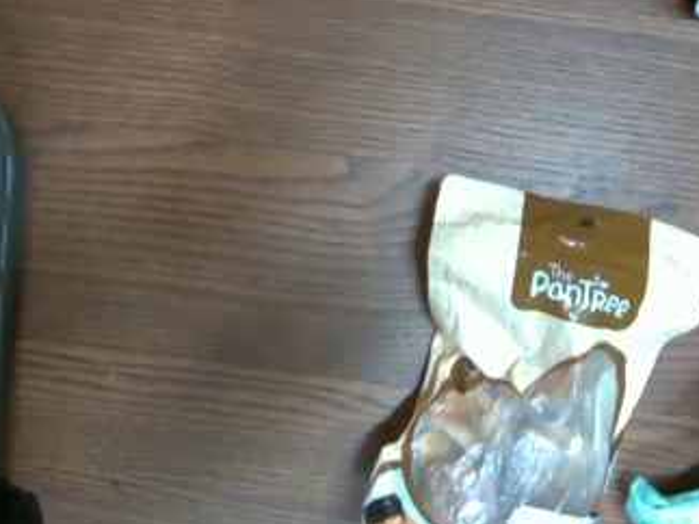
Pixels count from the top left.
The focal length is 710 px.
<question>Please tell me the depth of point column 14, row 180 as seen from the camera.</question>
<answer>About 0.375 metres</answer>
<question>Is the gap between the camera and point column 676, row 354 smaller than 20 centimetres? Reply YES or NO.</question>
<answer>NO</answer>
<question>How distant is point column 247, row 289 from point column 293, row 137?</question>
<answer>About 0.088 metres</answer>
